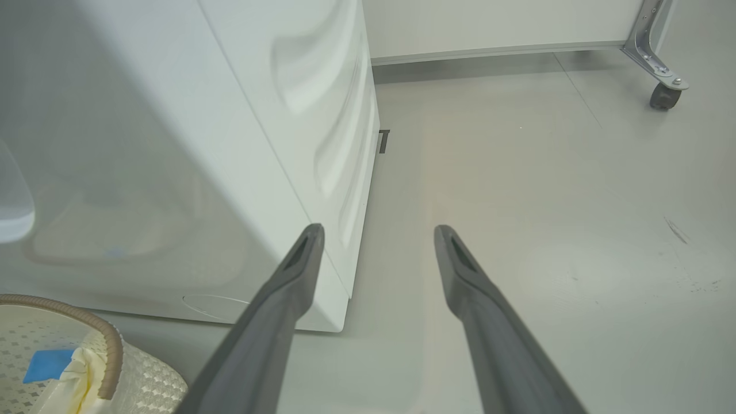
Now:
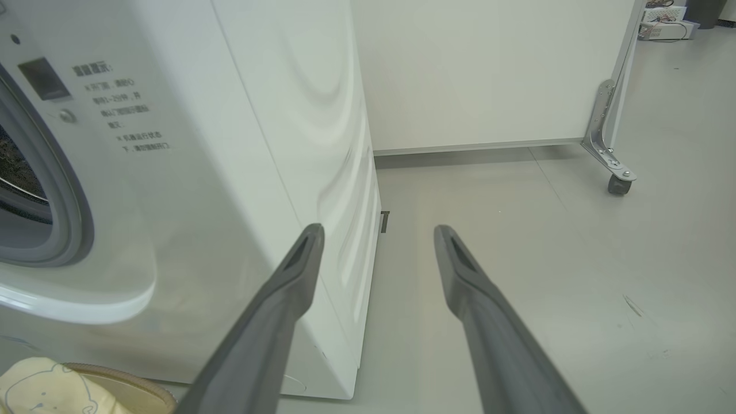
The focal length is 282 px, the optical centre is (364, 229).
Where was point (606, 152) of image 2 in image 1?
[652, 57]
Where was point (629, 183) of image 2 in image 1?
[678, 93]
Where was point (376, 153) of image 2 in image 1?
[374, 62]
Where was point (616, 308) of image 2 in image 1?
[656, 234]
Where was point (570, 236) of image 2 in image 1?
[604, 154]
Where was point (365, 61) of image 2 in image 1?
out of view
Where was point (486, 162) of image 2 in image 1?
[506, 73]
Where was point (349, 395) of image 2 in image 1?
[339, 328]
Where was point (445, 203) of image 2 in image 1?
[456, 119]
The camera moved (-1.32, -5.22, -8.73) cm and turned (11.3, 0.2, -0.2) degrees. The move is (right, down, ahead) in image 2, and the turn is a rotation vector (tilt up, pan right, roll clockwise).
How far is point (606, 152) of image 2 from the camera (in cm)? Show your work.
Match in image 1: (652, 57)
Lens distortion: too large to triangulate
Depth by eye ≈ 73.7 cm
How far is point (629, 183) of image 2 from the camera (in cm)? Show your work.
Match in image 1: (678, 93)
Lens distortion: too large to triangulate
Depth by eye ≈ 64.9 cm
